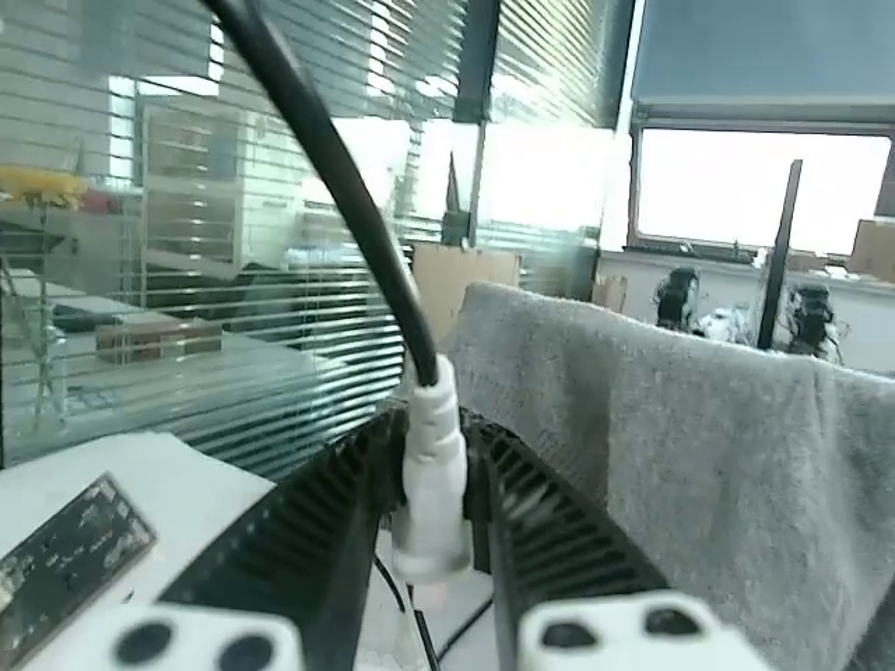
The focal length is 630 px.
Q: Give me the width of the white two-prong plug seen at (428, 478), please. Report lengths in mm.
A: I'd put it at 12 mm.
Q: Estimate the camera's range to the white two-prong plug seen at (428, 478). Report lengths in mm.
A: Roughly 116 mm.
